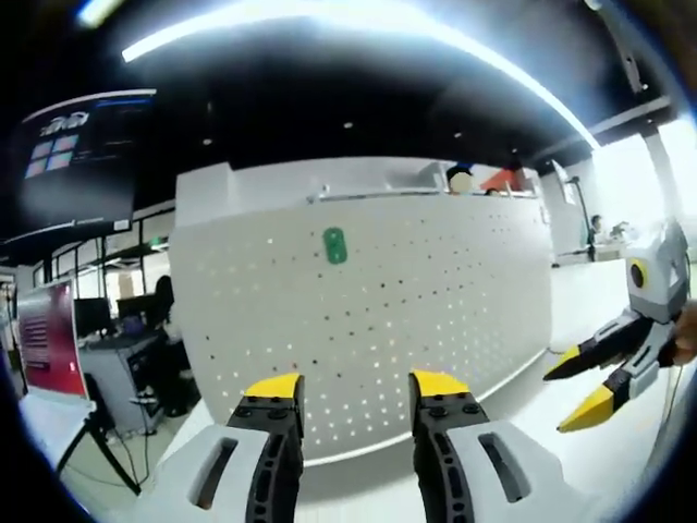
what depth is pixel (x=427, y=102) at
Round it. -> Somewhere near 79 inches.
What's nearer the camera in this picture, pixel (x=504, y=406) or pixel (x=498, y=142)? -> pixel (x=504, y=406)
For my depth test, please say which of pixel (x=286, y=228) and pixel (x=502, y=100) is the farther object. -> Pixel (x=502, y=100) lies farther out.
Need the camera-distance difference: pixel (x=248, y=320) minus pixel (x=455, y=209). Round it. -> Roughly -3 inches.
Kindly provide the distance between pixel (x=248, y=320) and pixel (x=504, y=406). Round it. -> roughly 17 inches
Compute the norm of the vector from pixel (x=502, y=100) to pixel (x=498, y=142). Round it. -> My estimate is 38 inches.
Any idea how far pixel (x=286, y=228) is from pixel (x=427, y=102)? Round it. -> They're about 105 inches apart.
